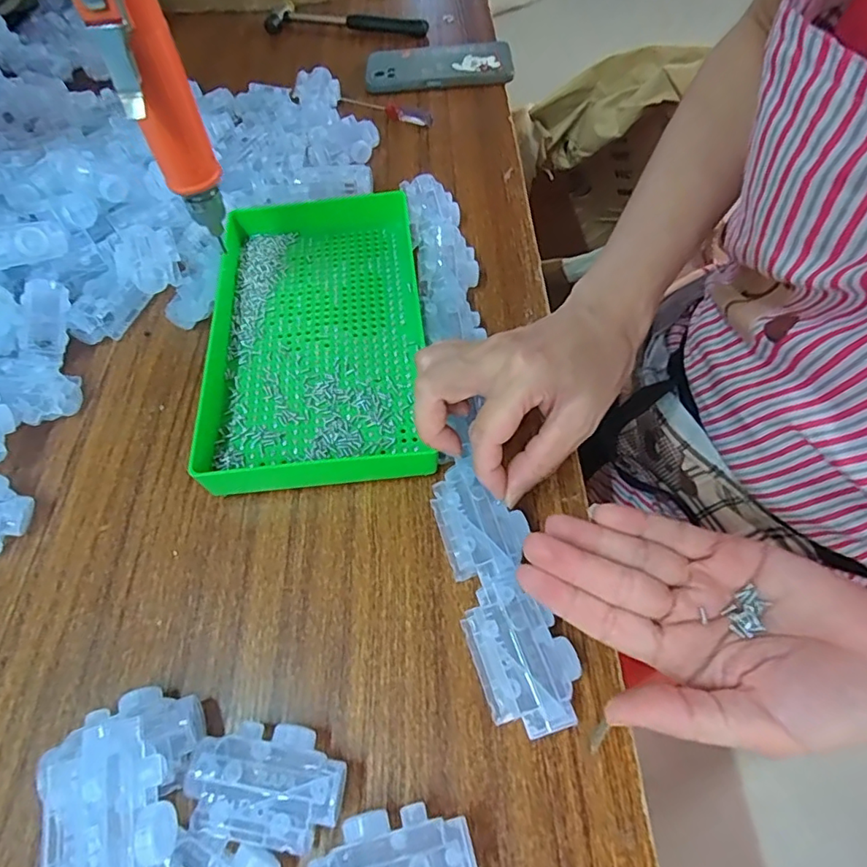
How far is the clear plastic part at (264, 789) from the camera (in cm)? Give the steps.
Opposite edges: (181, 785), (345, 785)
True size: about 7.6 cm
Size in the image = 345 - 181 = 164 px
Focal length: about 540 px
Depth = focal length * true size / size in the image = 540 * 7.6 / 164 = 25.0 cm
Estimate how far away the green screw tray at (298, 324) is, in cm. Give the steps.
Opposite edges: (312, 201), (312, 488)
True size: about 21.2 cm
Size in the image = 488 - 201 = 287 px
Depth = focal length * true size / size in the image = 540 * 21.2 / 287 = 39.9 cm
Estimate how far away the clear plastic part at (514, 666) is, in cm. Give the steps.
Opposite edges: (495, 574), (552, 734)
True size: about 8.6 cm
Size in the image = sqrt((552 - 495)^2 + (734 - 574)^2) = 170 px
Depth = focal length * true size / size in the image = 540 * 8.6 / 170 = 27.3 cm
